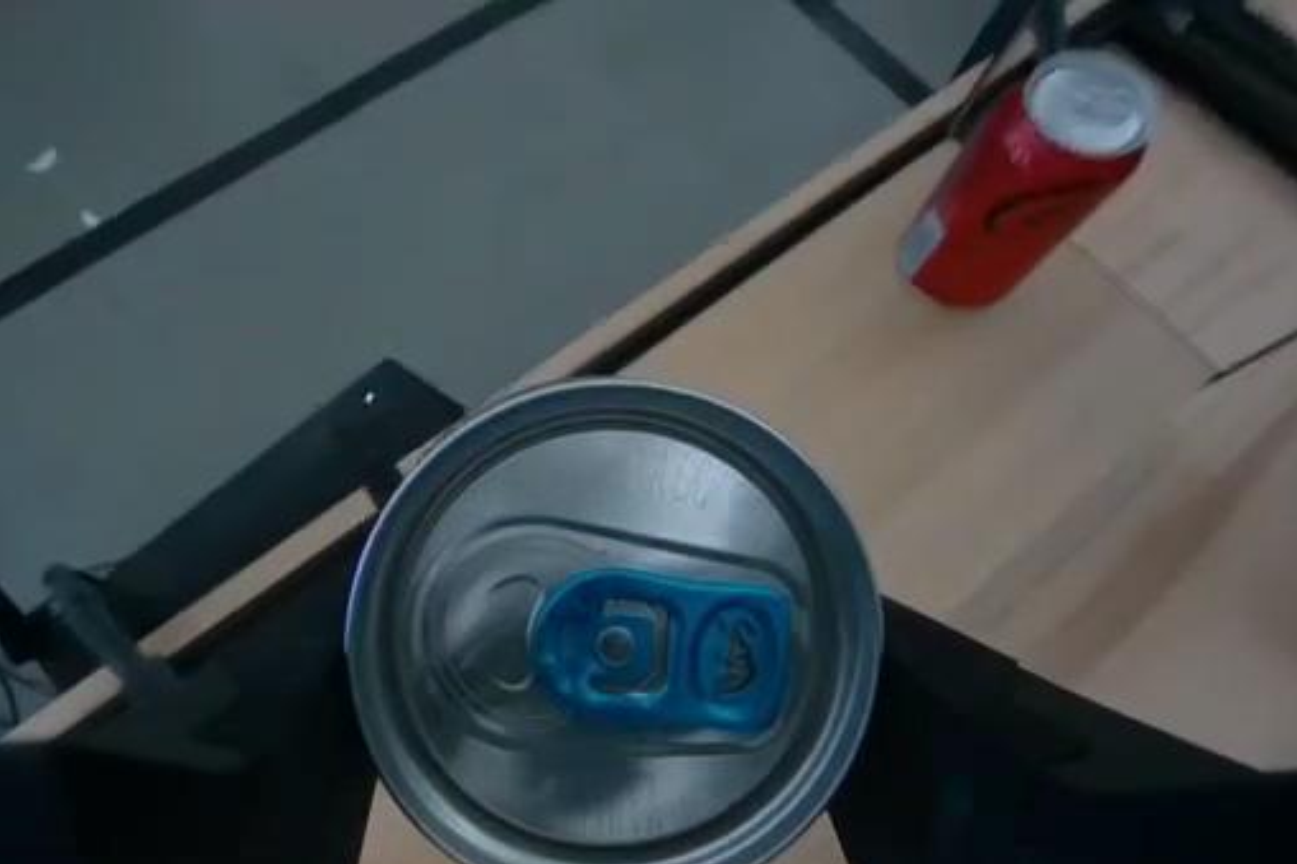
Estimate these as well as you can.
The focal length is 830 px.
Prompt: Is the red can at column 1048, row 156's width under 10 centimetres? (Y/N)
Response: Y

Prompt: What depth would a depth sensor at the camera report for the red can at column 1048, row 156 in cm? No need to be exact. Tell me briefly.
Response: It's roughly 35 centimetres from the lens.

